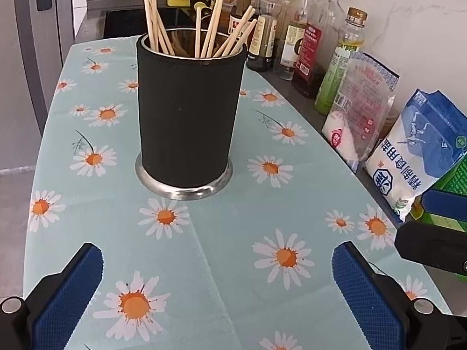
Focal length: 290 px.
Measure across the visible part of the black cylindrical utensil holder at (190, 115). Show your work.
True size ≈ 19.2 cm
Opposite edges: (191, 198), (192, 29)
Apparent size = √((192 − 191)² + (198 − 29)²) = 169 px
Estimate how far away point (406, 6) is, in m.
0.332
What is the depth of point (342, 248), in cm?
10.4
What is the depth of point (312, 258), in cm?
28.2
